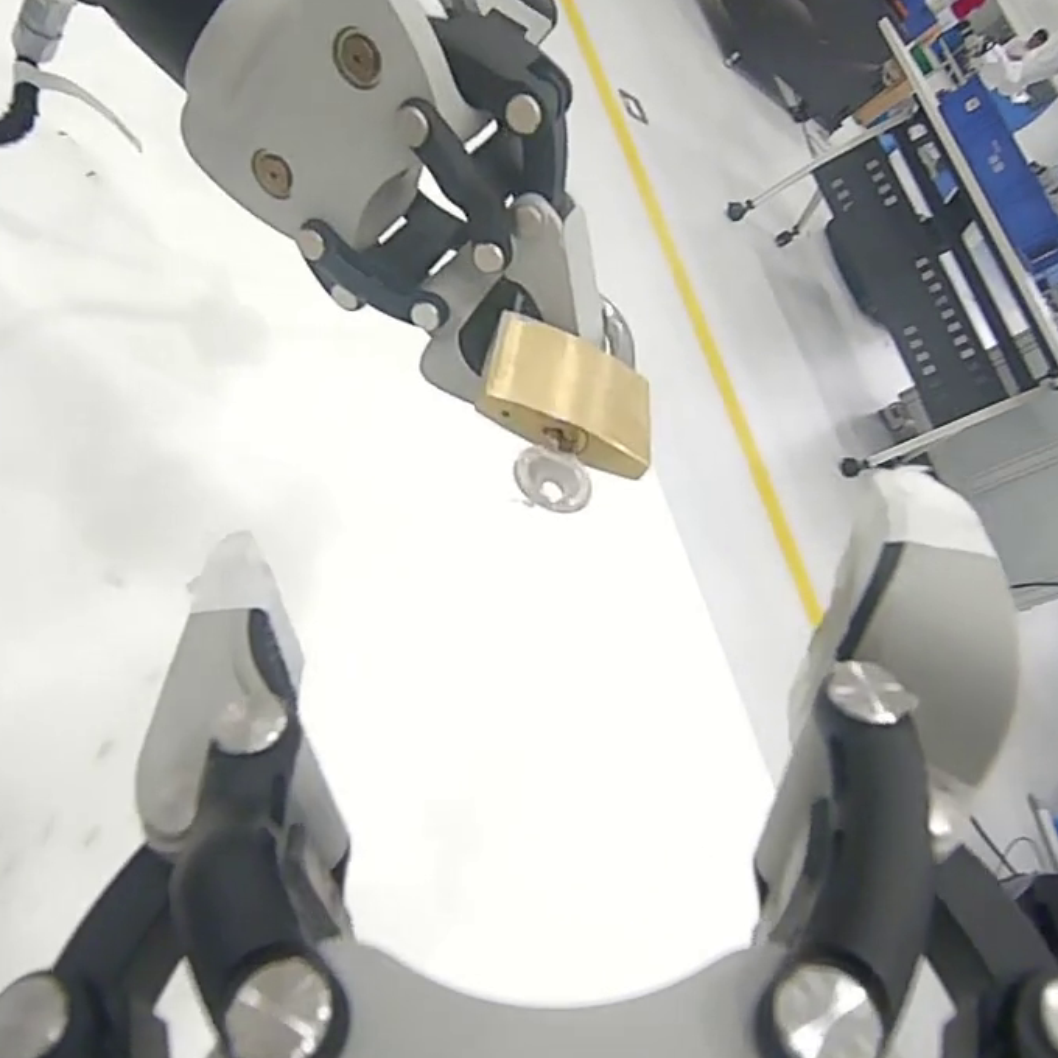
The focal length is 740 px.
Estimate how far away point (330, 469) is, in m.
0.37
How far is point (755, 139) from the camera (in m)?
3.56
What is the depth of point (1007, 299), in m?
2.47
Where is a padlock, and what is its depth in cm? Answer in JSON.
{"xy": [567, 395], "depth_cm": 19.2}
